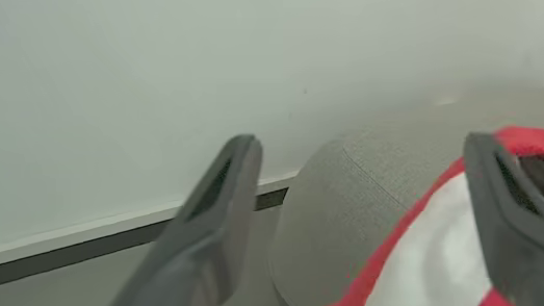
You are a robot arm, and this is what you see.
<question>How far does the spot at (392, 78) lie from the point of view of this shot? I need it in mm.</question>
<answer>976</answer>
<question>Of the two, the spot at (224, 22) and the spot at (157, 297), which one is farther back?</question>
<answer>spot at (224, 22)</answer>
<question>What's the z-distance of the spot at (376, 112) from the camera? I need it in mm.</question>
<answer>1006</answer>
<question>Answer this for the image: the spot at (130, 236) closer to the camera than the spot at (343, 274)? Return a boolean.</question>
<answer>False</answer>
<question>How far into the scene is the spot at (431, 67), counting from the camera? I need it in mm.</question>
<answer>1023</answer>
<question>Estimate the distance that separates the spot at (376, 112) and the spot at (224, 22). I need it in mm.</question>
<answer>418</answer>
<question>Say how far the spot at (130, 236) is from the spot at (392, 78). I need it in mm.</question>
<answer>547</answer>
